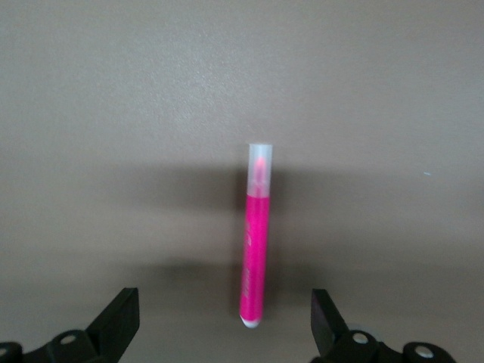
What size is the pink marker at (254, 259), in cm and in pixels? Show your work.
Physical span ≈ 13.2 cm
Edges: (250, 327), (261, 145)
Apparent span = √((261 - 250)² + (327 - 145)²) = 182 px
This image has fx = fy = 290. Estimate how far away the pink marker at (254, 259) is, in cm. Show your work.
Distance from the camera = focal length · physical span / apparent span = 290 · 13.2 / 182 = 21.0 cm
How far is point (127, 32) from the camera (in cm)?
18.5
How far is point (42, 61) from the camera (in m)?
0.186
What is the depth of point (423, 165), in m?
0.208
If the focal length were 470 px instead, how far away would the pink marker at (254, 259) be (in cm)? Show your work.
Distance from the camera = focal length · physical span / apparent span = 470 · 13.2 / 182 = 34.1 cm
